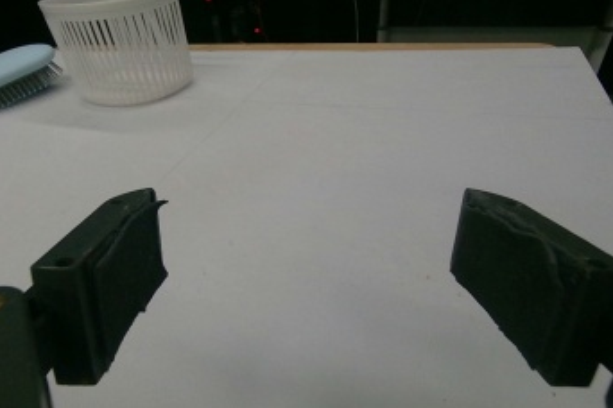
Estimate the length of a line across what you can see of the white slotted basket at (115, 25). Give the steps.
Actual size: about 11.5 cm
Opposite edges: (63, 56), (184, 30)
Apparent size = sqrt((184 - 63)^2 + (56 - 30)^2) = 124 px
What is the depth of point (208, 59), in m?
0.48
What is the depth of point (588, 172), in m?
0.22
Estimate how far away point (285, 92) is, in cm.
36.4
